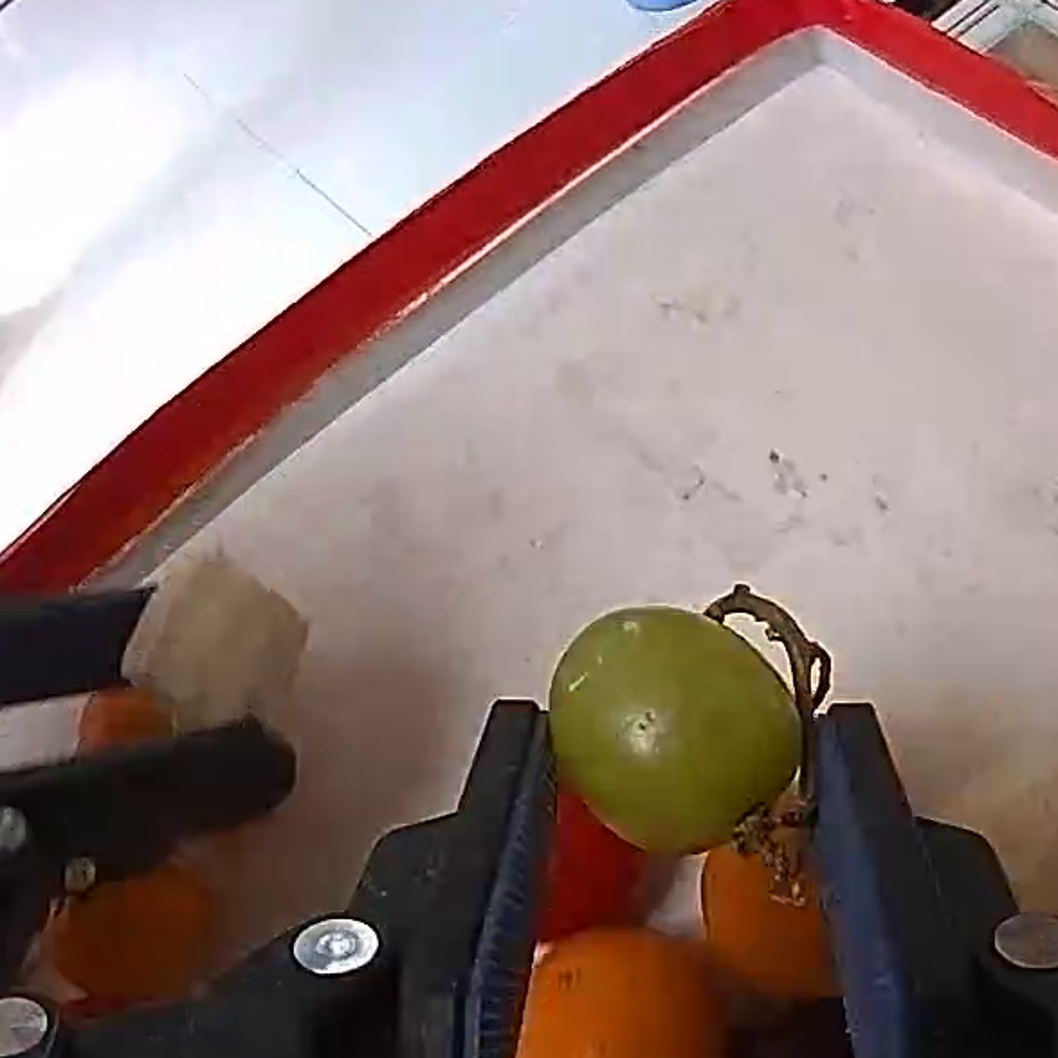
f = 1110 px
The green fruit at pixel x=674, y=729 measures 3 cm across.
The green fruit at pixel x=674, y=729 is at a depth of 11 cm.
